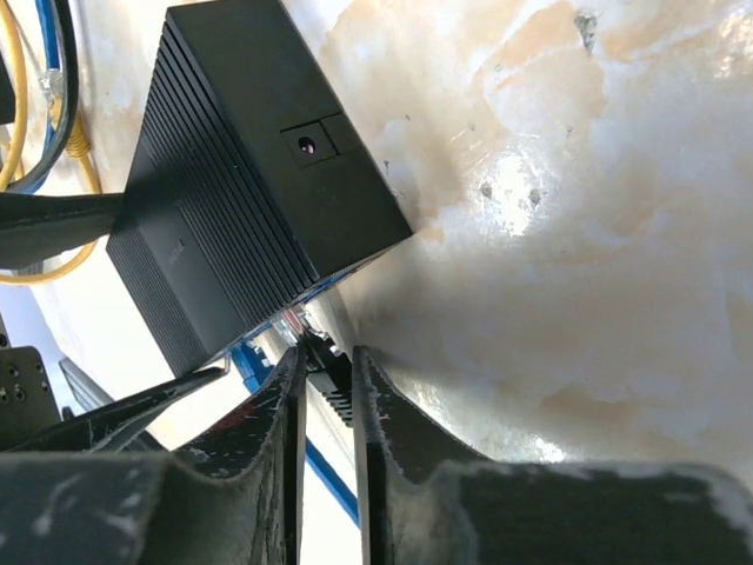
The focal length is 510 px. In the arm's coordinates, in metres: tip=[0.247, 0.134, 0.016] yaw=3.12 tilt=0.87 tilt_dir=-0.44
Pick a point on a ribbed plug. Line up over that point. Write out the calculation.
Ribbed plug: pixel (333, 391)
Where the gripper would land: (332, 356)
Error right in the image ≈ 0.005 m
Error up in the image ≈ -0.008 m
Image right, in the arm's axes = (cos(yaw), sin(yaw)) = (cos(3.12), sin(3.12)) = (-1.000, 0.022)
Image up, in the arm's axes = (-sin(yaw), cos(yaw)) = (-0.022, -1.000)
Move = error right × image right + error up × image up = 0.005 × (-1.000, 0.022) + (-0.008) × (-0.022, -1.000) = (-0.005, 0.008) m
New position = tip + move = (0.247, 0.134) + (-0.005, 0.008) = (0.242, 0.142) m
Length of the move = √((-0.005)² + 0.008²) = 0.009 m
Lined up to begin with (within 0.02 m)? 0.009 < 0.02, so yes
